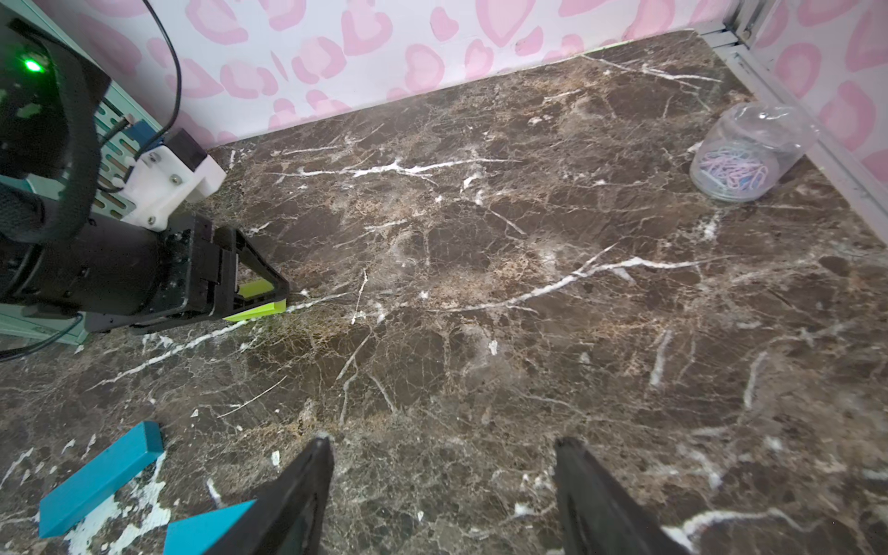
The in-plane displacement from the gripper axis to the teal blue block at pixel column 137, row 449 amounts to 252mm left and 145mm down.
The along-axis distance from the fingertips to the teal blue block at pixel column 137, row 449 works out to 106mm.
